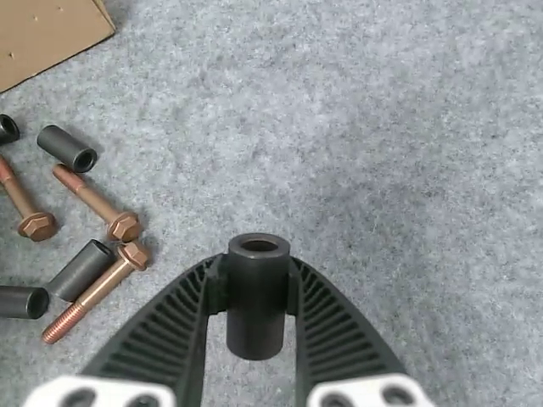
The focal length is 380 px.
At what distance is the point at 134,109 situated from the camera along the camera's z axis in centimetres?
26.7

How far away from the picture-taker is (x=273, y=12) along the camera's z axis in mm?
282

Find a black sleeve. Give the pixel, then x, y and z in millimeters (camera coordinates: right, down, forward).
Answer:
[256,297], at (-7, 29, 120)

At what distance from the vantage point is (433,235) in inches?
8.87

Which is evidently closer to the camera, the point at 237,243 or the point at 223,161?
the point at 237,243

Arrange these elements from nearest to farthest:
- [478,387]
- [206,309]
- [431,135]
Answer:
[206,309] < [478,387] < [431,135]

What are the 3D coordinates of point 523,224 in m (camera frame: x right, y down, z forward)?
(0.142, 0.012, 0.224)

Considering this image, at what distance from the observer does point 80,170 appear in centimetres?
24.9

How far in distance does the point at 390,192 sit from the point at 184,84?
6.28 inches

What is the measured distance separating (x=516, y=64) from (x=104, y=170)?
0.282 m

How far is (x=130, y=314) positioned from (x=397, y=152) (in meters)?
0.190

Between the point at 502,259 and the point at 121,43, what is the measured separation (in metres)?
0.295

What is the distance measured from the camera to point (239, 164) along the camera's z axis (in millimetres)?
248

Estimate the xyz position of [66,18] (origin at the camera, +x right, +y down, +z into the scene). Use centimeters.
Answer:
(-13.8, -12.1, 24.8)

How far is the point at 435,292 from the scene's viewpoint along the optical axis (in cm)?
21.6

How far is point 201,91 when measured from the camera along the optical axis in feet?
0.874

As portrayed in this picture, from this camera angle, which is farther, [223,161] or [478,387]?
[223,161]

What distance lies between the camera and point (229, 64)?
27.1 centimetres
